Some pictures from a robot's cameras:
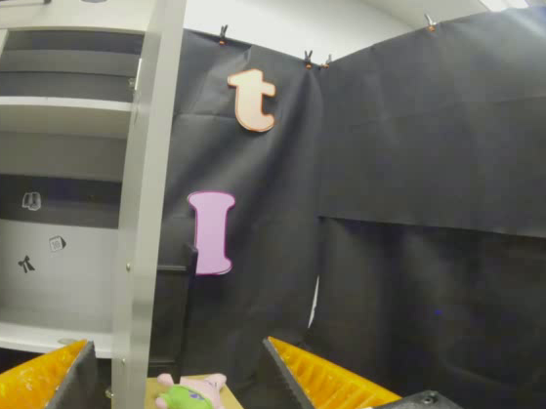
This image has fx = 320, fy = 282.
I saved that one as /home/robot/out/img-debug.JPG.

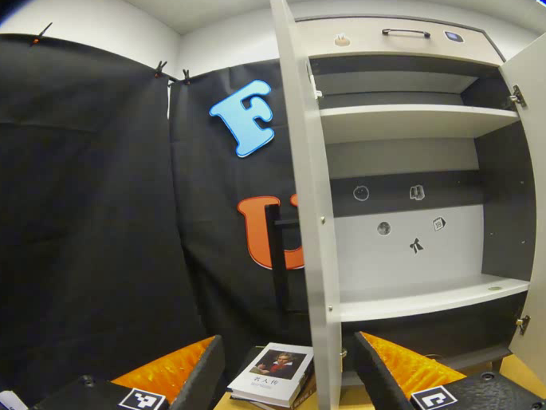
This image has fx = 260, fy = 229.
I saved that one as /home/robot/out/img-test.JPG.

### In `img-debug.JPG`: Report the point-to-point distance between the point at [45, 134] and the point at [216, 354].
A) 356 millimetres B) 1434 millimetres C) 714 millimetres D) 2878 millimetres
C

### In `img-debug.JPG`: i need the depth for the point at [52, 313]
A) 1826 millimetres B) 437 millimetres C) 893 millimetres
B

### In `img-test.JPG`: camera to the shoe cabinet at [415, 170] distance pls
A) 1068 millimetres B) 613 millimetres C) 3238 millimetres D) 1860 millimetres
B

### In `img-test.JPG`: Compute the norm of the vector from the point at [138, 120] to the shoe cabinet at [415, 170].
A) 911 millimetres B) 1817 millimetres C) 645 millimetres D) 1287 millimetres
A

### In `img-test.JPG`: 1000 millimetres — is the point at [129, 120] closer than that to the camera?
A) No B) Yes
B

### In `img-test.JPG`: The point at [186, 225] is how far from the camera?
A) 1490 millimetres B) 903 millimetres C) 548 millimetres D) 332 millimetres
B

